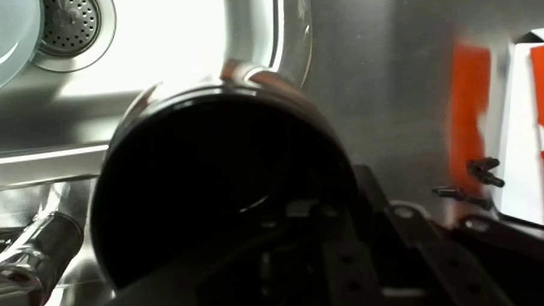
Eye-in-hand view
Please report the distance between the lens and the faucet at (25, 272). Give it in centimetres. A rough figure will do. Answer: 27 cm
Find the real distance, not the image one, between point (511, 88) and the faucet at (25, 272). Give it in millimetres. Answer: 441 mm
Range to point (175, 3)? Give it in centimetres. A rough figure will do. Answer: 48 cm
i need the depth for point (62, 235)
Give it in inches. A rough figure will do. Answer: 13 in
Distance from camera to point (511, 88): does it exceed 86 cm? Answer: no
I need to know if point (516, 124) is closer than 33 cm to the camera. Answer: no
